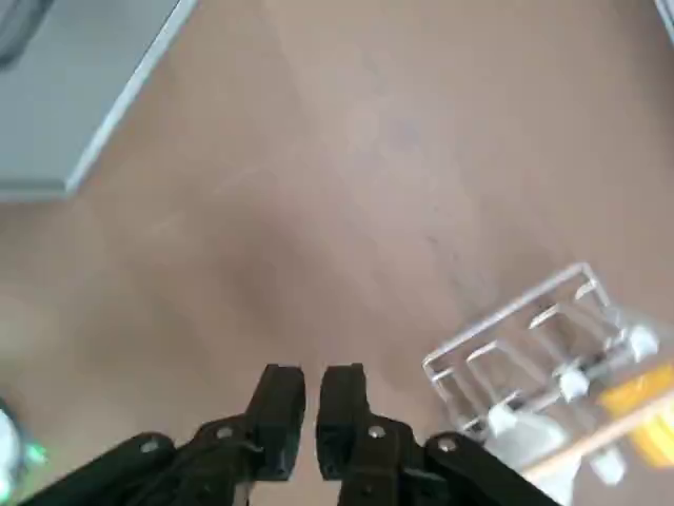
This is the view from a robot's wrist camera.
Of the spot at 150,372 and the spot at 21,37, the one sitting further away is the spot at 150,372.
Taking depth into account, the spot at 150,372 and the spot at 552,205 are 54.0 centimetres apart.
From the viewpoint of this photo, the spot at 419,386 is 51.8 centimetres away.
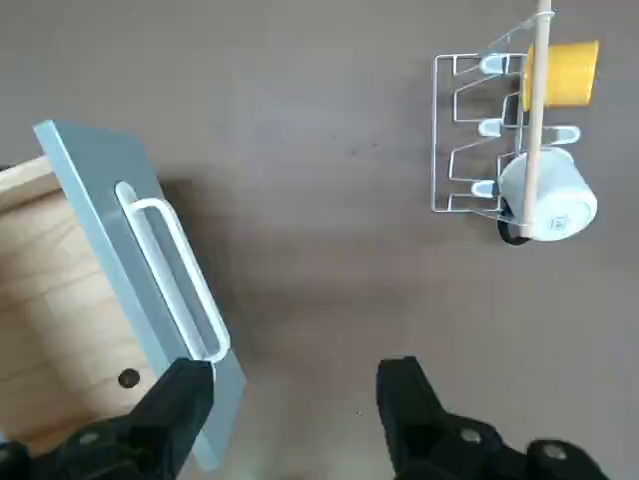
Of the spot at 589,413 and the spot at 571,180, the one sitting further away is the spot at 589,413.
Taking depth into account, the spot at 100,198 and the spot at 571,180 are 49.8 centimetres apart.
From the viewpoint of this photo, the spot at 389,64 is 56.1 centimetres away.
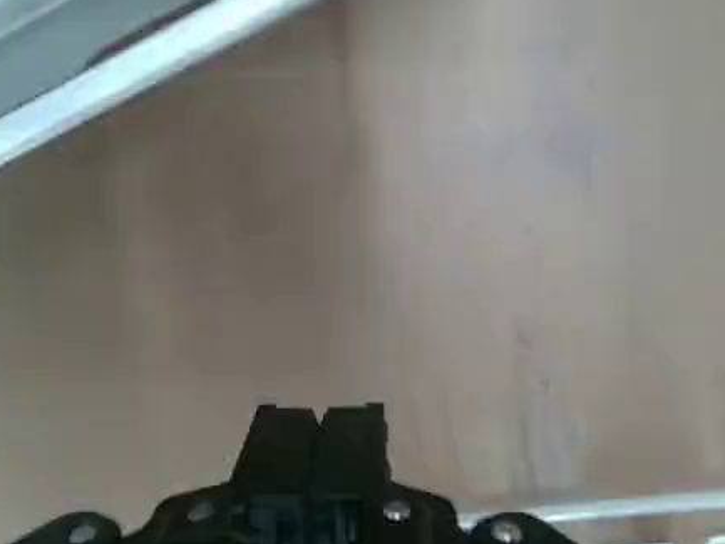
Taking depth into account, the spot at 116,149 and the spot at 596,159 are 30.3 centimetres apart.
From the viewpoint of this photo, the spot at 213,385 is 44.6 centimetres away.
